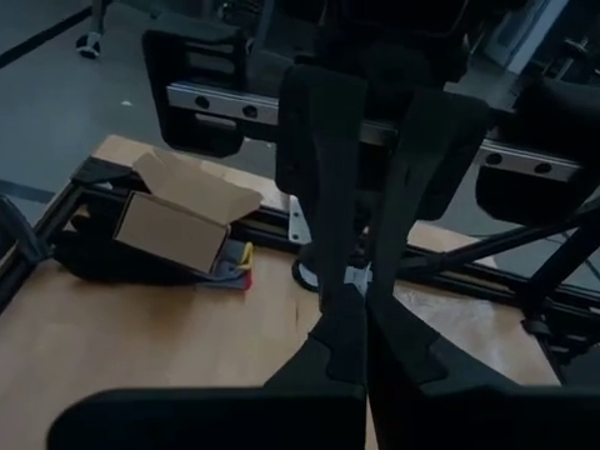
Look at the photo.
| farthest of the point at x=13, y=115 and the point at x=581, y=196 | point at x=13, y=115 |
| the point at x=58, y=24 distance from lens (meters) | 2.67 |
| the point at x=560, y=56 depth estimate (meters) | 5.17 |
